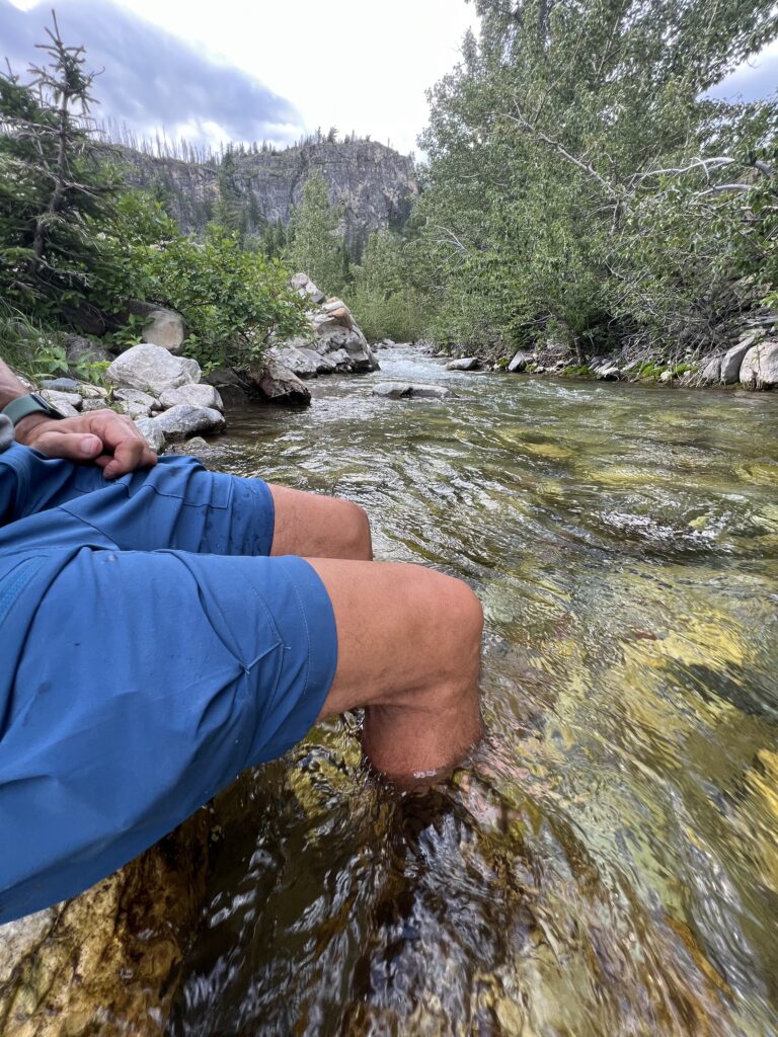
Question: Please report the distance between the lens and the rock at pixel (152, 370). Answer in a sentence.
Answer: The distance from the camera to the rock at pixel (152, 370) is 3.81 m.

